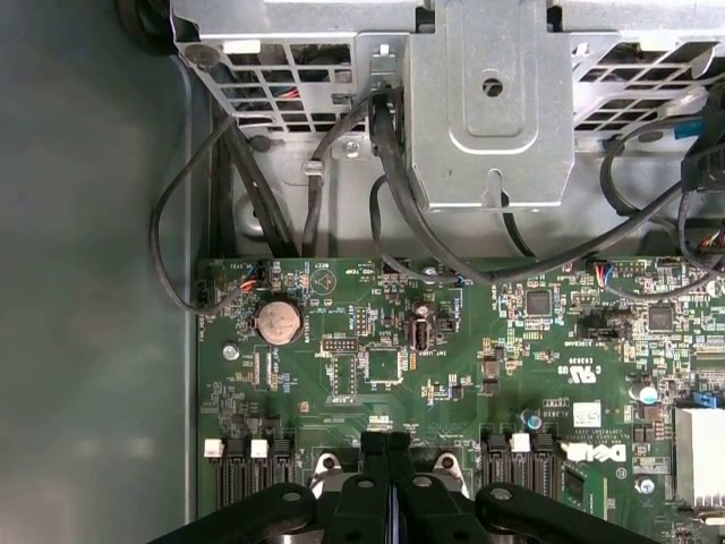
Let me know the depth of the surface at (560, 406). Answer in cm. 21.1 cm.
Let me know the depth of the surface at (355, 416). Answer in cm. 21.2 cm.
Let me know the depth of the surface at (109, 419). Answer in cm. 14.6 cm.
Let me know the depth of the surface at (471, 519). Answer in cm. 9.3 cm.
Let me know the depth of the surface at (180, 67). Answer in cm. 20.2 cm.
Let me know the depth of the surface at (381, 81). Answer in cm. 16.3 cm.
